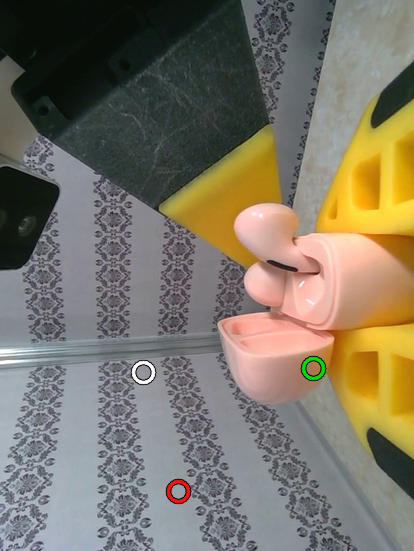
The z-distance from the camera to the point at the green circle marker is 0.069 m.
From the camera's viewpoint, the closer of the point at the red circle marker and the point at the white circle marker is the point at the red circle marker.
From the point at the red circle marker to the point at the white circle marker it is 0.274 m.
